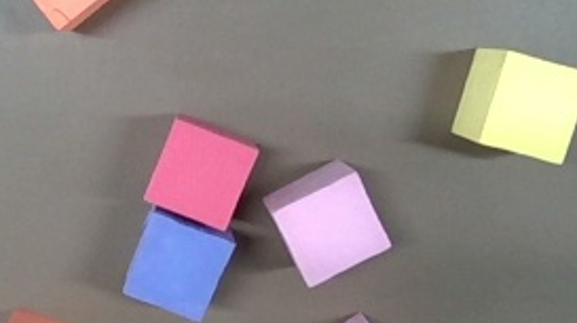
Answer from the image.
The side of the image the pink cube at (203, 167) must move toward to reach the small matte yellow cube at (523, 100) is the right.
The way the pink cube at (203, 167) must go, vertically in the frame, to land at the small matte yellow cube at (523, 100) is up.
